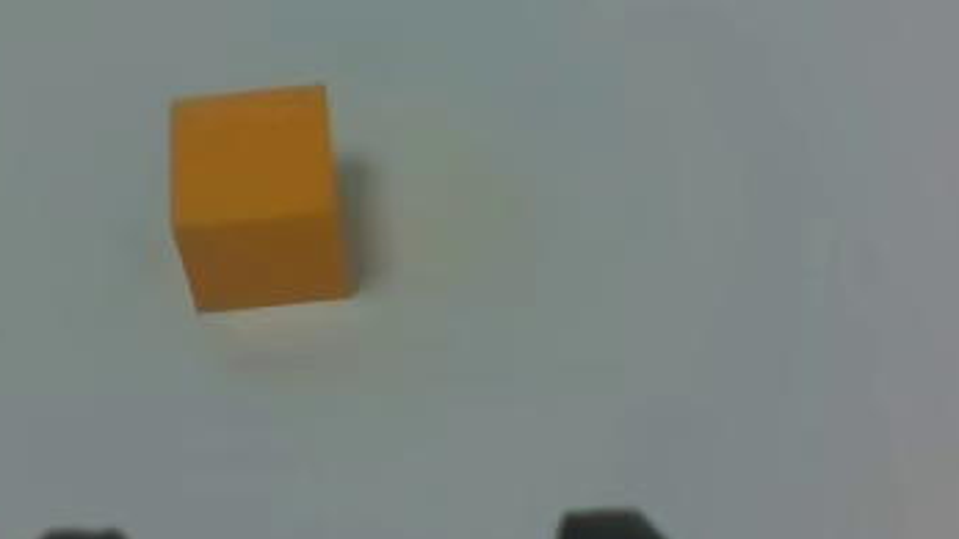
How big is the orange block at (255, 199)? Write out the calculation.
Real size ≈ 5.3 cm
Edge pixels: (240, 94), (270, 305)
Apparent size = sqrt((270 - 240)^2 + (305 - 94)^2) = 213 px
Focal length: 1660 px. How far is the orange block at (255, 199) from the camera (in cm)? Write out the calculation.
Distance = focal length * real size / apparent size = 1660 * 5.3 / 213 = 41.3 cm
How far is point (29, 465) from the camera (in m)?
0.399
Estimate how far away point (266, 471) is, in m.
0.390
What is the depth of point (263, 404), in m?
0.401
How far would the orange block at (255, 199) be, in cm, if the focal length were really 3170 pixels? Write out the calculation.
Distance = focal length * real size / apparent size = 3170 * 5.3 / 213 = 78.9 cm
